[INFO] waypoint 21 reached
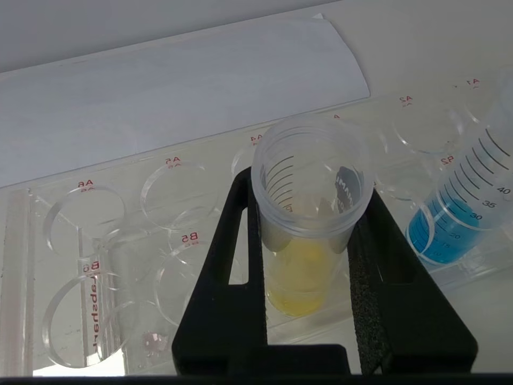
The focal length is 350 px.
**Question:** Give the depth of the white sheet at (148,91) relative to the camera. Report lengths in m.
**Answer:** The camera is 0.262 meters from the white sheet at (148,91).

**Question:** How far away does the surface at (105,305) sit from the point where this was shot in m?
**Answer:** 0.189 meters or so.

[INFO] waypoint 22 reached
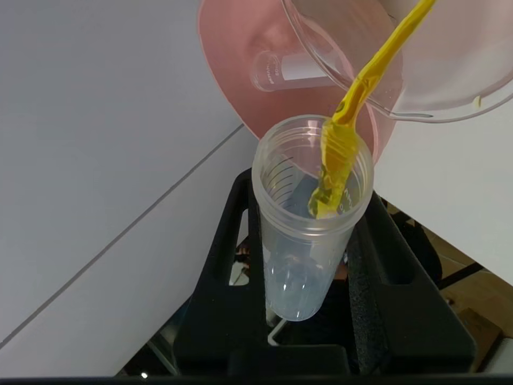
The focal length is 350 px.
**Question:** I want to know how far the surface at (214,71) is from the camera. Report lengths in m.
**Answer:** It's 0.266 meters away.

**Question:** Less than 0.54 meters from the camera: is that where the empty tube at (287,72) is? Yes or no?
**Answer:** yes

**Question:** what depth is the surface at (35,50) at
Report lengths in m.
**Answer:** Roughly 0.234 meters from the viewpoint.

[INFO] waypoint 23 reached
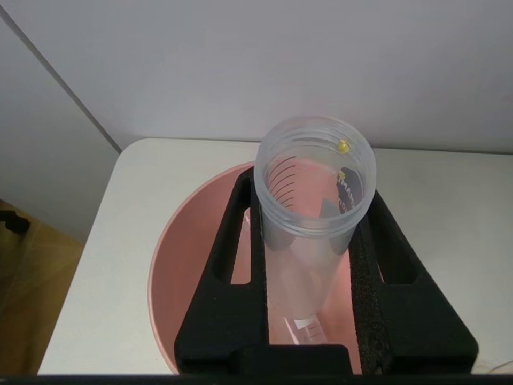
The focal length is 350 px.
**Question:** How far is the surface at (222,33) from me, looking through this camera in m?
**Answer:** Approximately 0.223 meters.

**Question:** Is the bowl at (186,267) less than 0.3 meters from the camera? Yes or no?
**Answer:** yes

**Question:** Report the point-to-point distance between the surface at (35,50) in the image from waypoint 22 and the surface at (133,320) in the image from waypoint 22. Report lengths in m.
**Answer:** Best guess: 0.464 meters.

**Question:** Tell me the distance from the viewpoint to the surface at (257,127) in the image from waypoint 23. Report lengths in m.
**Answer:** About 0.308 meters from the camera.

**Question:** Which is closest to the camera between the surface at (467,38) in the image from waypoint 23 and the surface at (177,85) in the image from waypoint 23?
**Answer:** The surface at (467,38) in the image from waypoint 23 sits closer.

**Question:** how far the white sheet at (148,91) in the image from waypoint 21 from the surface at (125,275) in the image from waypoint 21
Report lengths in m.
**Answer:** I get 0.139 meters.

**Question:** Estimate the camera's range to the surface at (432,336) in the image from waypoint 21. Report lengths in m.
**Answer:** It's about 0.064 meters away.

